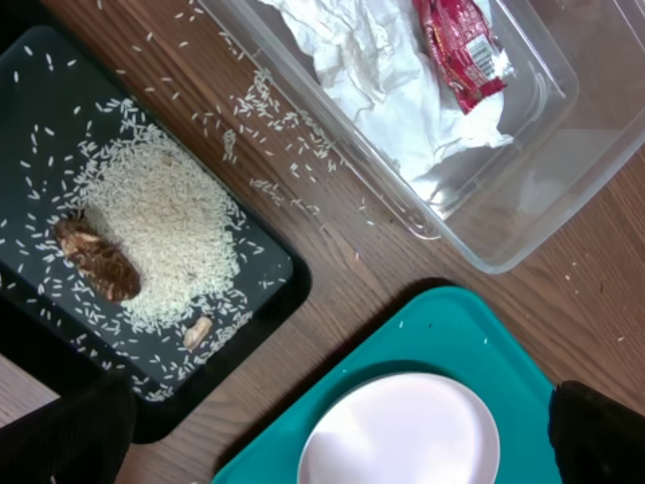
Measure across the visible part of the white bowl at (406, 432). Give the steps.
Real size: about 16.6 cm
Opposite edges: (315, 428), (496, 428)
Apparent size = 496 - 315 = 181 px
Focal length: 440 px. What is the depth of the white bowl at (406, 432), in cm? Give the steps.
Distance from the camera = focal length * real size / apparent size = 440 * 16.6 / 181 = 40.4 cm
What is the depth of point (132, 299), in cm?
32.3
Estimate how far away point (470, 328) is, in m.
0.388
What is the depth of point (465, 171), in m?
0.360
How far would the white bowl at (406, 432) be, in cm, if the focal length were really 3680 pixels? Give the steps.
Distance from the camera = focal length * real size / apparent size = 3680 * 16.6 / 181 = 337.5 cm
